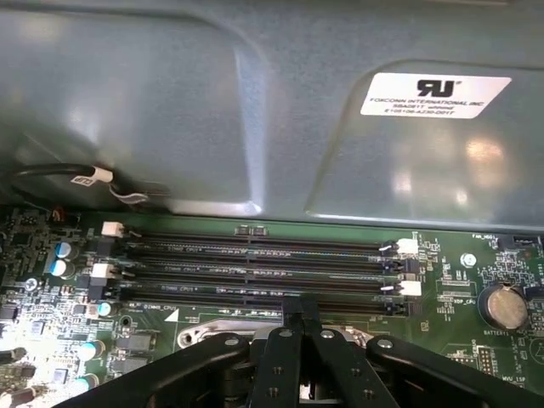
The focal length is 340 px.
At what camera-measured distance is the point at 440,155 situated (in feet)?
0.354

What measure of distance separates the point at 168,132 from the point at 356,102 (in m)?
0.061

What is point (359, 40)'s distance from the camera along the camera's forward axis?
64 millimetres

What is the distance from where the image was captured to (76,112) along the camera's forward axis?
0.327ft

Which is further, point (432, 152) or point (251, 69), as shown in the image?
point (432, 152)

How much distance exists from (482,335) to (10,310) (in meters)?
0.237

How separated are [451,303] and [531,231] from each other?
0.061 meters

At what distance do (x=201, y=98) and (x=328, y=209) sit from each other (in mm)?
94

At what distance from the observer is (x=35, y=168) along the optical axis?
0.412 feet

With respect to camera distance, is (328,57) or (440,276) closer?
(328,57)

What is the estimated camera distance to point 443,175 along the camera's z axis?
0.122 metres

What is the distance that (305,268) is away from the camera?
175 mm

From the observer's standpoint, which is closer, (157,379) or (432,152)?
(157,379)

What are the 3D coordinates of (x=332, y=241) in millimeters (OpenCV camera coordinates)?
(32, 18, 179)

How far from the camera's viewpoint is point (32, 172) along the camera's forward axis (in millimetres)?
125

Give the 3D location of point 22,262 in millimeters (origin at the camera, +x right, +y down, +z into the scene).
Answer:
(-130, 28, 173)

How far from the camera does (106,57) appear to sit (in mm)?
77

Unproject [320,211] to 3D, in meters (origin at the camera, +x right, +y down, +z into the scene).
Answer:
(0.024, 0.002, 0.169)

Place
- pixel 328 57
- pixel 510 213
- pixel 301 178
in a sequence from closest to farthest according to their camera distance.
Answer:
pixel 328 57 < pixel 301 178 < pixel 510 213

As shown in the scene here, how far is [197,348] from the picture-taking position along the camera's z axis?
4.01 inches

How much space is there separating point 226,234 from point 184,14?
0.128m

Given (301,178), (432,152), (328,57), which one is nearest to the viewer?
(328,57)

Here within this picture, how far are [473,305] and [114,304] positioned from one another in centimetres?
18.4
